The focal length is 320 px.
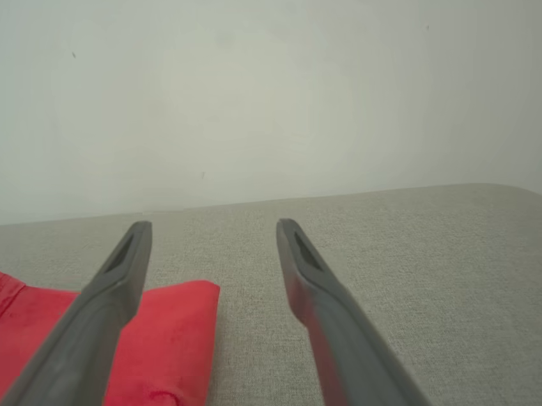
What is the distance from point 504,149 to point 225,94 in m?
0.496

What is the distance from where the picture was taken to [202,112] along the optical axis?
0.559 metres

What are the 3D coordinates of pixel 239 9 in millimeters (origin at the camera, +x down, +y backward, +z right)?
(-306, -505, -50)

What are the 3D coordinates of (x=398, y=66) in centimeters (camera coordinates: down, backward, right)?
(-21.9, -54.5, 20.4)

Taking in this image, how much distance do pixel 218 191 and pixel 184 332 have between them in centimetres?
44.5

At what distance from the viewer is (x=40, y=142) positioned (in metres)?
0.566

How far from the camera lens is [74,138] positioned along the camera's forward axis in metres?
0.566

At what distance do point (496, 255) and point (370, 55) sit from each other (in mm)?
368

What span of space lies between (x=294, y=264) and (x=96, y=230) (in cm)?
39.4

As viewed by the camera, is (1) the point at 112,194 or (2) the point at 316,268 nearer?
(2) the point at 316,268

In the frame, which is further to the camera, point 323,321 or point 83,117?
point 83,117

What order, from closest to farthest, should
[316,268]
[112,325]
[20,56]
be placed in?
[112,325] < [316,268] < [20,56]

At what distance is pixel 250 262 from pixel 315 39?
398 millimetres

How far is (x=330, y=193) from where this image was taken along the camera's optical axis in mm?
623

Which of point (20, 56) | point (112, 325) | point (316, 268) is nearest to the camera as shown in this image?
point (112, 325)

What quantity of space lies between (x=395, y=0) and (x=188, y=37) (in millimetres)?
324

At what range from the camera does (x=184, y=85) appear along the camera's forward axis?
542mm

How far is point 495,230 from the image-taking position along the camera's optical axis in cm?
34.8

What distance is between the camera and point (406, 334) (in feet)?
0.738

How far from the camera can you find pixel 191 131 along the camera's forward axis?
57.0 cm

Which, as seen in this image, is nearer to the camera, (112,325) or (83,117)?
(112,325)

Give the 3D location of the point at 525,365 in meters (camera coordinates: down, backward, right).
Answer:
(0.101, -0.203, 0.158)

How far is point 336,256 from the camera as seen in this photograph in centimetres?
31.1
